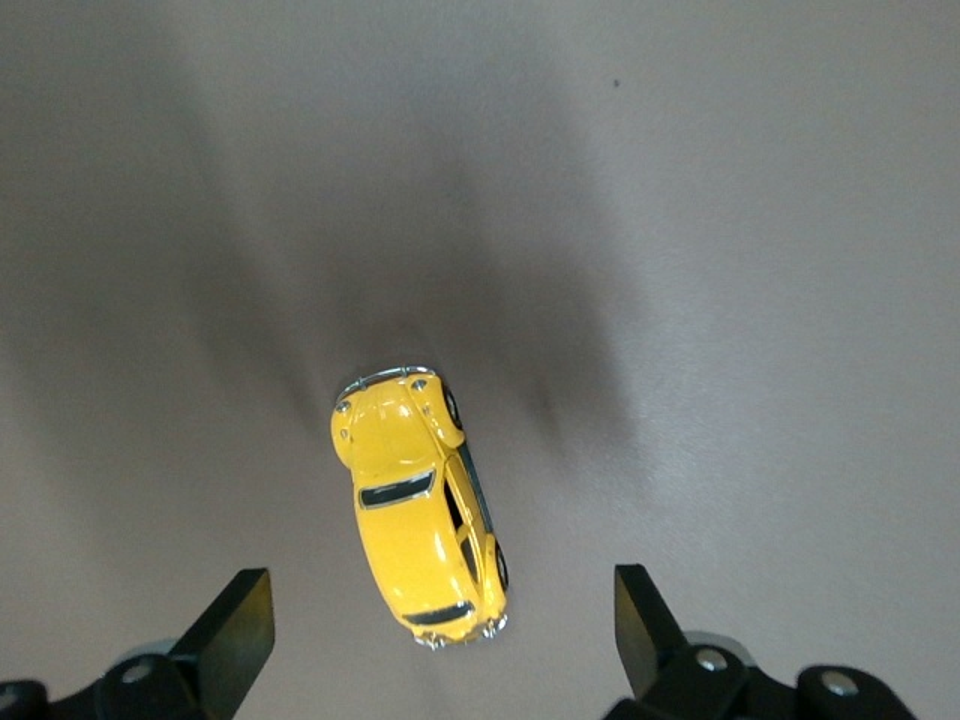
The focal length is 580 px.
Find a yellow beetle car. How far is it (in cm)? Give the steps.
Position in the image: (435, 558)
Edges: (359, 528), (481, 490)
Span in the image = sqrt((481 - 359)^2 + (528 - 490)^2) = 128 px
True span: about 5.0 cm
Depth = focal length * true span / span in the image = 580 * 5.0 / 128 = 22.7 cm
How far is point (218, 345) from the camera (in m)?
0.241
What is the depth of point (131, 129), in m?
0.233
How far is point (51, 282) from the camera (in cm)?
24.5
